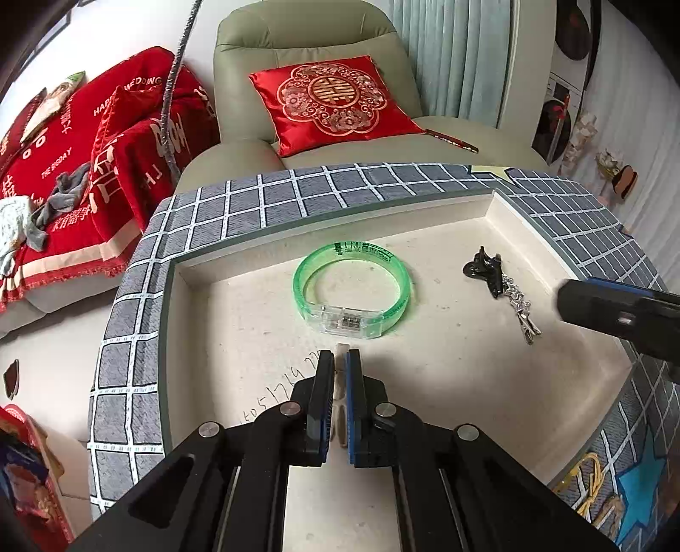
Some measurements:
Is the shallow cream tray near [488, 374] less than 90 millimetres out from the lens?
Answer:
nope
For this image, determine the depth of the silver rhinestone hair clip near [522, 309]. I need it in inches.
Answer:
6.2
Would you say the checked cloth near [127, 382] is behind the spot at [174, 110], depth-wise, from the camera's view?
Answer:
nope
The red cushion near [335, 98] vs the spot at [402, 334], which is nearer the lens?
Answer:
spot at [402, 334]
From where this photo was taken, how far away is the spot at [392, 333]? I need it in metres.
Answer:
0.155
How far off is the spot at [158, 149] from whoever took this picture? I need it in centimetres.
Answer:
51.8
